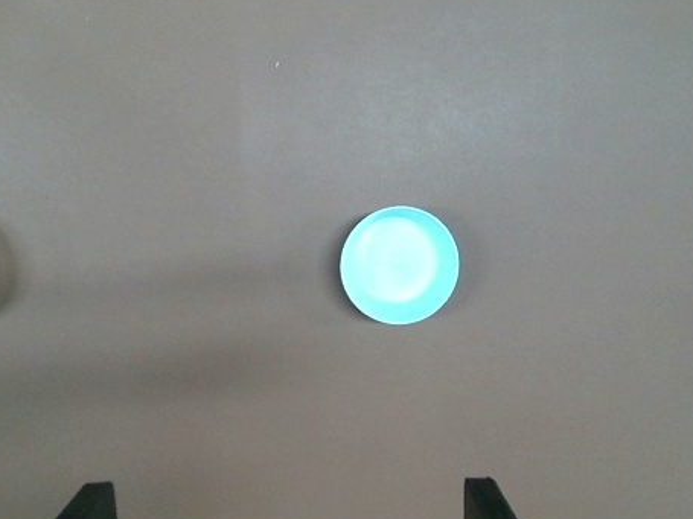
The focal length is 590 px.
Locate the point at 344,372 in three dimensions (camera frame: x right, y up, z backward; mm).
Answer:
(-2, -125, -650)

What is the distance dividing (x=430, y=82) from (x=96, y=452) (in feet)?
1.791

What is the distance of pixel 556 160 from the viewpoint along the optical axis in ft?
2.054

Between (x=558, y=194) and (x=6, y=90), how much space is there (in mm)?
582

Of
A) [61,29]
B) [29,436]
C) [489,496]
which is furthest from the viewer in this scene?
[29,436]

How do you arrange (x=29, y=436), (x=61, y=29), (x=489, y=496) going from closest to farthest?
(x=489, y=496) < (x=61, y=29) < (x=29, y=436)

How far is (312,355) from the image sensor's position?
64.6 cm

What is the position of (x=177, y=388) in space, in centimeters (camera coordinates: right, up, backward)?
(-18.8, -14.4, -64.5)

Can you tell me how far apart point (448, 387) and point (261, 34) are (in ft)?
1.394

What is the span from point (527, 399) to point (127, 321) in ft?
1.483

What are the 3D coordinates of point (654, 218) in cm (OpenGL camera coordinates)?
(32.9, 4.4, -63.9)

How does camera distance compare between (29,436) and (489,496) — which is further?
(29,436)

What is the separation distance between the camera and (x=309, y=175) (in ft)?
2.029

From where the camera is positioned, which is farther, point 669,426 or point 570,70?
point 669,426

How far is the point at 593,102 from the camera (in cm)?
61.9

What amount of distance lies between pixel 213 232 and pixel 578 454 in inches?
18.94

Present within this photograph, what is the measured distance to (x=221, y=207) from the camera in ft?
2.032

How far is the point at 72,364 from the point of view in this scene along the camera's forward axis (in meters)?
0.637

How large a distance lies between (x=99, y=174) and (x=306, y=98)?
230mm

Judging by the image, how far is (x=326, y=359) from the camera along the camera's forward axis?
2.125ft

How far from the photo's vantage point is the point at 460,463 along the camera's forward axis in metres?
0.670

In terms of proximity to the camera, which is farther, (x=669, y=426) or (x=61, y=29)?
(x=669, y=426)

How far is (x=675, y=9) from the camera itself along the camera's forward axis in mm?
609
